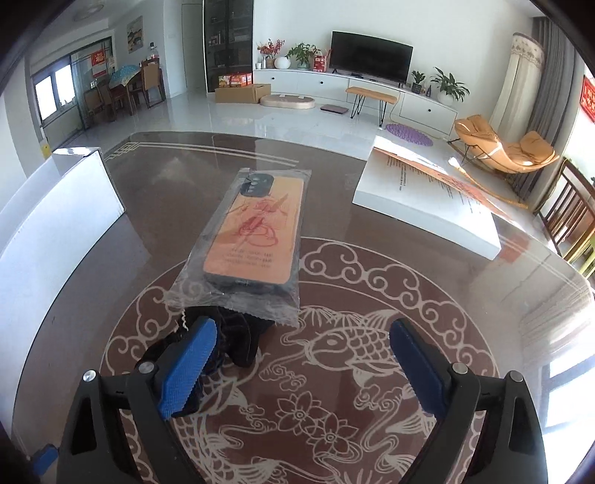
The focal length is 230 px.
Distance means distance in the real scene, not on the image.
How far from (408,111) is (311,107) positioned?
105.9 centimetres

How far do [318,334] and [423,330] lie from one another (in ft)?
0.30

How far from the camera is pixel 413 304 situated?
18.5 cm

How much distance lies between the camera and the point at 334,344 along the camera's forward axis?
16.2cm

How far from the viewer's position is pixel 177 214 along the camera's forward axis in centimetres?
24.1

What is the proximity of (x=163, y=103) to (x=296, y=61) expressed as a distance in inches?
96.74

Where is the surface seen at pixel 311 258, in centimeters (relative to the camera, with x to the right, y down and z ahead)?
(0.9, 0.3, 21.1)

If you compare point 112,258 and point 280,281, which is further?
point 112,258

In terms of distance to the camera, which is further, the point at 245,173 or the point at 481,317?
the point at 245,173

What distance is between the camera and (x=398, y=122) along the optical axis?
80.83 inches

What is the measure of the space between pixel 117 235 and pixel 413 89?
2813 mm

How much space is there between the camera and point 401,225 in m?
0.25

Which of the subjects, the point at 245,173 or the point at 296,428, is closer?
the point at 296,428

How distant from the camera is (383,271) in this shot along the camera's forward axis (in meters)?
0.21

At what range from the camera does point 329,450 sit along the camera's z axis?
11.1cm

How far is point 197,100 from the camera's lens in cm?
256.0

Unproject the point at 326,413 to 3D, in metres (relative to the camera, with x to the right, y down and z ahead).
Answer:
(0.017, 0.107, 0.129)

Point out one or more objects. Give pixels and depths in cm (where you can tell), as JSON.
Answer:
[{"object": "flat white box", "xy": [428, 209], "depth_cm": 23.7}, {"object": "clear wrapper", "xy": [257, 238]}]
